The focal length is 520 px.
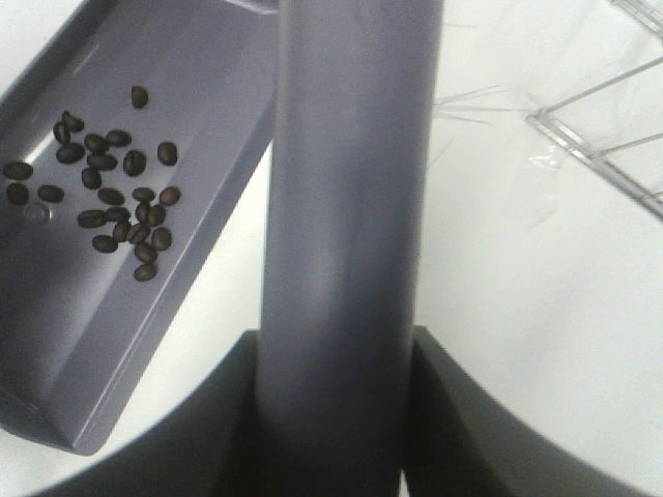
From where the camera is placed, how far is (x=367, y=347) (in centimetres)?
10.0

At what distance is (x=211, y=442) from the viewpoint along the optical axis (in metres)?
0.073

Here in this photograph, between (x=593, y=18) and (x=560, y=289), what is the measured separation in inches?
5.70

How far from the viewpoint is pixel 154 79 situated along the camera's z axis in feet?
0.788

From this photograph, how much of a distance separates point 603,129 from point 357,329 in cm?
23.8

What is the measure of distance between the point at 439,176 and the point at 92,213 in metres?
0.165

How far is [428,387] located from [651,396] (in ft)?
0.822

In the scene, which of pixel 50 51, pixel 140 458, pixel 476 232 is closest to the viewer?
pixel 140 458

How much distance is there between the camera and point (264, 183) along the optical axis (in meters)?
0.248

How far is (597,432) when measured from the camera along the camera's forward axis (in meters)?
0.272

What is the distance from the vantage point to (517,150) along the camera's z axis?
27.0 centimetres

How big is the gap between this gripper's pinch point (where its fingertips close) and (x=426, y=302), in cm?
14.7

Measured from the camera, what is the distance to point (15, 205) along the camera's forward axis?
0.754ft

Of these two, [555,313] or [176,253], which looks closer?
[176,253]

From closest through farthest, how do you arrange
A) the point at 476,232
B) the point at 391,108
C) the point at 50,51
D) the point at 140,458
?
the point at 140,458, the point at 391,108, the point at 50,51, the point at 476,232

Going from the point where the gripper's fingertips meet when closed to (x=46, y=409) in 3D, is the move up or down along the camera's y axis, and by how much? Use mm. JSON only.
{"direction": "down", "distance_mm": 47}

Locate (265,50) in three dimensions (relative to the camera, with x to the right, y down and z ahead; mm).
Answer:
(-32, -86, 249)

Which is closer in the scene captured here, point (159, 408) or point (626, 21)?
point (159, 408)

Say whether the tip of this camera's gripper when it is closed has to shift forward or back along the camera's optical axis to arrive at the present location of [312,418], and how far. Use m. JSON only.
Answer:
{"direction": "back", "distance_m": 0.023}

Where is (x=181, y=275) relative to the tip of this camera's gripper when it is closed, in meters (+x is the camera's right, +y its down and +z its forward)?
(-0.070, -0.010, 0.120)

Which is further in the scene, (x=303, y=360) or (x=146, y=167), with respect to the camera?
(x=146, y=167)

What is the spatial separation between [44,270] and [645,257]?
0.983ft

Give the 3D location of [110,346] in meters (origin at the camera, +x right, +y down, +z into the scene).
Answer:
(-0.100, 0.052, 0.235)

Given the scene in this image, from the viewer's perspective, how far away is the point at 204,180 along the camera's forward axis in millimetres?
243

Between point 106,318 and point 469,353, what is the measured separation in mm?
175

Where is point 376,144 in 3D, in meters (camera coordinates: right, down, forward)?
(0.008, -0.016, 0.098)

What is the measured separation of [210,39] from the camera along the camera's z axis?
9.62 inches
